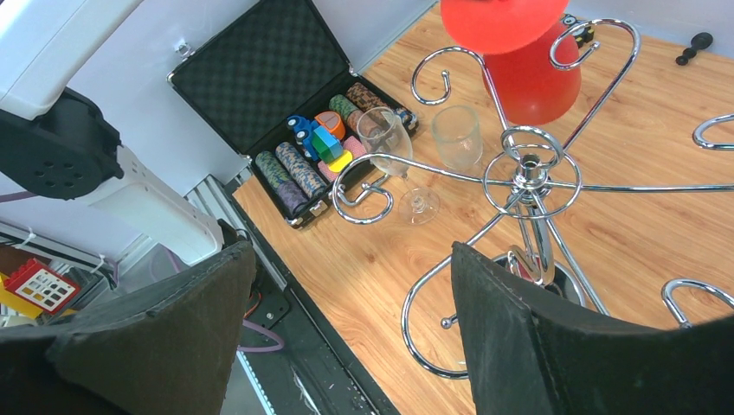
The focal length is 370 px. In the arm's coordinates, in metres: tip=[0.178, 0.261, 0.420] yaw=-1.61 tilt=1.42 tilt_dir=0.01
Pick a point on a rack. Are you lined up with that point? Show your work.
Rack: pixel (531, 183)
Where the gripper would land if it went straight down: (467, 370)
Error right in the picture ≈ 0.085 m
Error up in the picture ≈ 0.063 m
Picture right, in the arm's axes = (cos(yaw), sin(yaw)) = (cos(-1.61), sin(-1.61)) = (-0.039, -0.999)
Picture up, in the arm's axes = (-sin(yaw), cos(yaw)) = (0.999, -0.039)
Move = error right × picture right + error up × picture up = 0.085 × (-0.039, -0.999) + 0.063 × (0.999, -0.039) = (0.060, -0.087) m
Goal = tip + move = (0.178, 0.261) + (0.060, -0.087) = (0.238, 0.174) m
Length of the move = √(0.060² + (-0.087)²) = 0.106 m
Lined up (within 0.02 m)? 0.106 ≥ 0.02, so no
